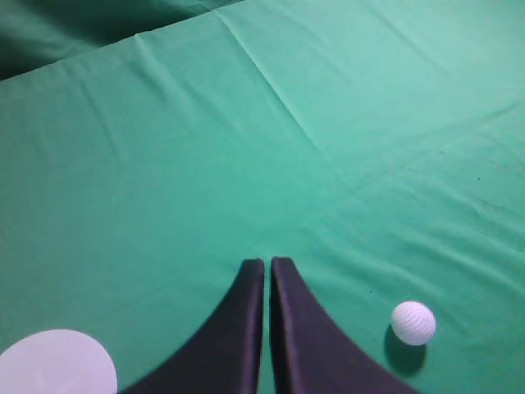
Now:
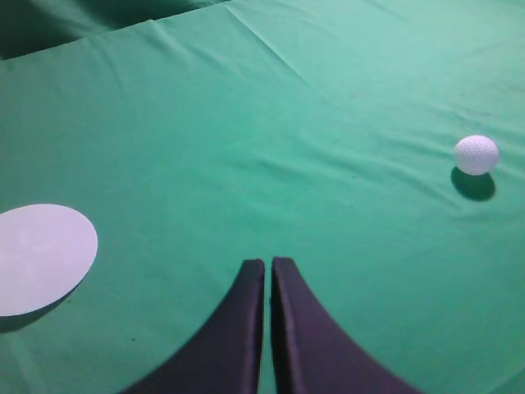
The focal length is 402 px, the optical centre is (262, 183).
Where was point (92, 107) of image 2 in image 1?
[82, 178]
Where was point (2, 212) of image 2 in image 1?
[2, 335]
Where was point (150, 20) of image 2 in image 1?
[136, 36]
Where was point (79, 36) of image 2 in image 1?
[53, 58]
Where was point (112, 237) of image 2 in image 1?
[127, 373]
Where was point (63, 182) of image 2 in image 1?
[63, 293]
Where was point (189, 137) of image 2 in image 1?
[196, 228]
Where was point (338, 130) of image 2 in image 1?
[353, 225]
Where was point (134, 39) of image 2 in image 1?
[119, 67]
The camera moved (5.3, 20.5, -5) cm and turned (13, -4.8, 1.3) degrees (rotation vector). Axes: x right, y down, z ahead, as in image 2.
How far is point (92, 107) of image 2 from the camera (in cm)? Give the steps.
Same point in image 1: (82, 178)
Lens distortion: small
Without the rotation = (82, 178) rotated by (-13, 4.8, -1.3) degrees = (118, 273)
Parallax in y = 273 - 107 = 166 px
Pixels from centre = 273 - 183 = 90 px
Depth = (focal length * move down - pixels from centre * move ahead) / parallax = (402 * 20.5 - 90 * (-5)) / 166 = (8241 - (-450)) / 166 = 8691 / 166 = 52.4 cm
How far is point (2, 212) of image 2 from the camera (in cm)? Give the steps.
Same point in image 1: (2, 335)
Lens distortion: small
Without the rotation = (2, 335) rotated by (-13, 4.8, -1.3) degrees = (25, 446)
Parallax in y = 446 - 212 = 234 px
Pixels from centre = 446 - 183 = 263 px
Depth = (focal length * move down - pixels from centre * move ahead) / parallax = (402 * 20.5 - 263 * (-5)) / 234 = (8241 - (-1315)) / 234 = 9556 / 234 = 40.8 cm
